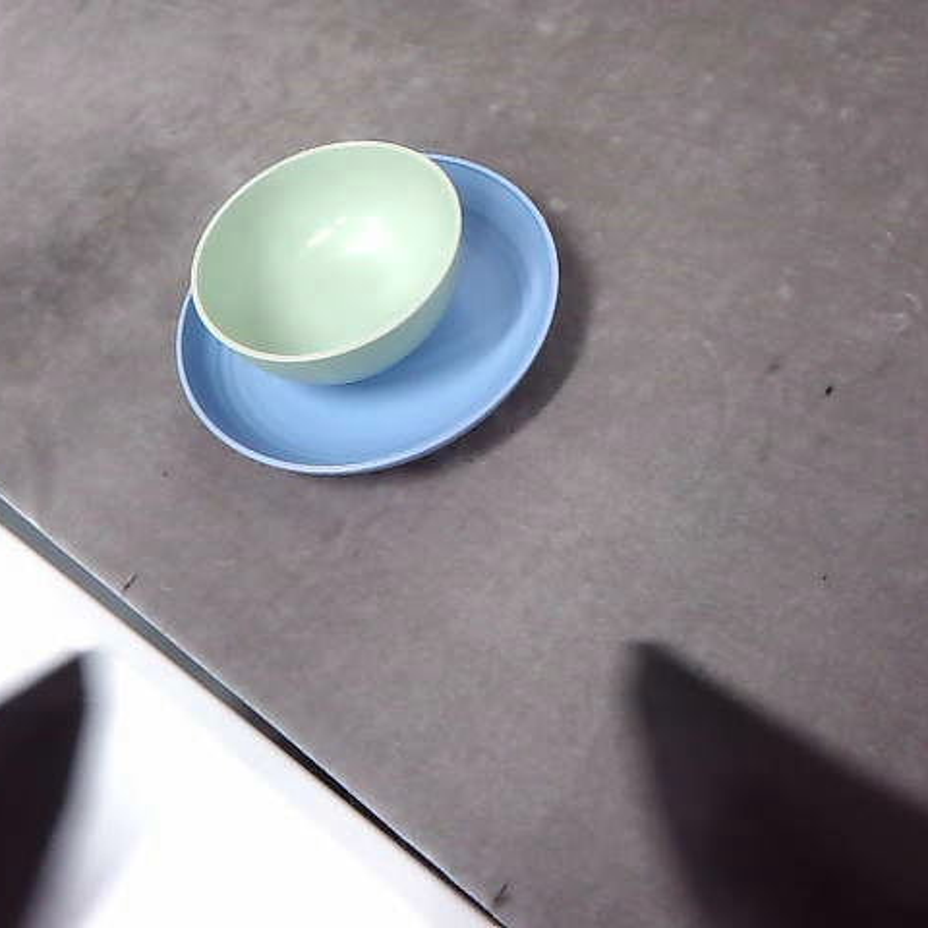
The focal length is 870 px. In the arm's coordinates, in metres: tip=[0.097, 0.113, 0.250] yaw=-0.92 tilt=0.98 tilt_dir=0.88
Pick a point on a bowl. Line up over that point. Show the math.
Bowl: pixel (325, 258)
Going straight down, the gripper lands at: (564, 889)
Offset right in the image ≈ -0.088 m
Offset up in the image ≈ 0.303 m
Image right, in the arm's axes = (cos(yaw), sin(yaw)) = (cos(-0.92), sin(-0.92)) = (0.606, -0.796)
Image up, in the arm's axes = (-sin(yaw), cos(yaw)) = (0.796, 0.606)
Move = offset right · image right + offset up · image up = -0.088 · (0.606, -0.796) + 0.303 · (0.796, 0.606) = (0.188, 0.254) m
Target = tip + move = (0.097, 0.113) + (0.188, 0.254) = (0.285, 0.367) m
Distance to move = √(0.188² + 0.254²) = 0.316 m
Lined up already (within 0.02 m)? 0.316 ≥ 0.02, so no
